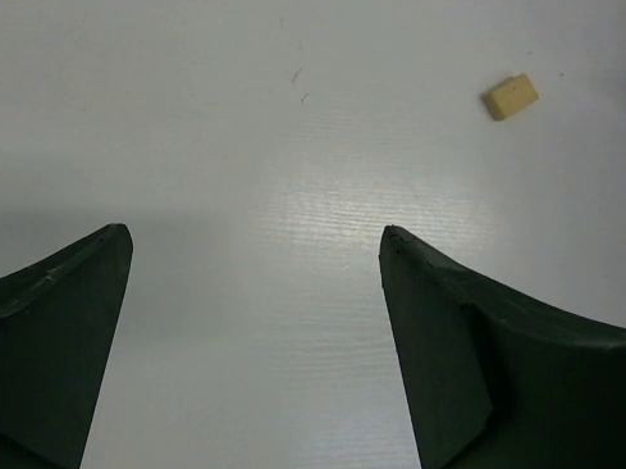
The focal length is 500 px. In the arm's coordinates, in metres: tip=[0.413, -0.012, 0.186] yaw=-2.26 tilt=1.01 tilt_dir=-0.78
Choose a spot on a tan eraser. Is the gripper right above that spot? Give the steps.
Tan eraser: at (506, 99)
Where the gripper would land: (222, 236)
Gap right in the image ≈ 0.200 m
Gap up in the image ≈ 0.096 m
Image right, in the arm's axes = (cos(yaw), sin(yaw)) = (cos(-2.26), sin(-2.26)) = (-0.636, -0.772)
Image up, in the arm's axes = (-sin(yaw), cos(yaw)) = (0.772, -0.636)
Move = gap right · image right + gap up · image up = 0.200 · (-0.636, -0.772) + 0.096 · (0.772, -0.636) = (-0.053, -0.215) m
Target = tip + move = (0.413, -0.012) + (-0.053, -0.215) = (0.360, -0.227) m
Length of the move = √((-0.053)² + (-0.215)²) = 0.221 m
Lined up (within 0.02 m)? 0.221 ≥ 0.02, so no
